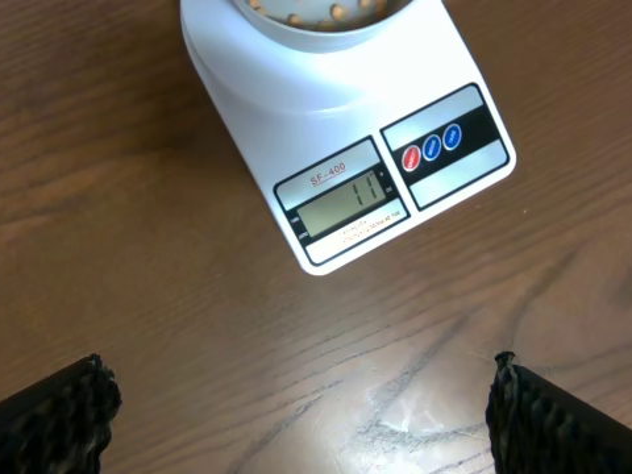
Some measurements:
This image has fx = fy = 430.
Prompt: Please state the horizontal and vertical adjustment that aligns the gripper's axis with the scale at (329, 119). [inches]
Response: Right by 0.5 inches, then up by 0.9 inches.

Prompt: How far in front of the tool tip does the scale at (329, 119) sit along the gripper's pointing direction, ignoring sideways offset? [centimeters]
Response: 18.7 centimeters.

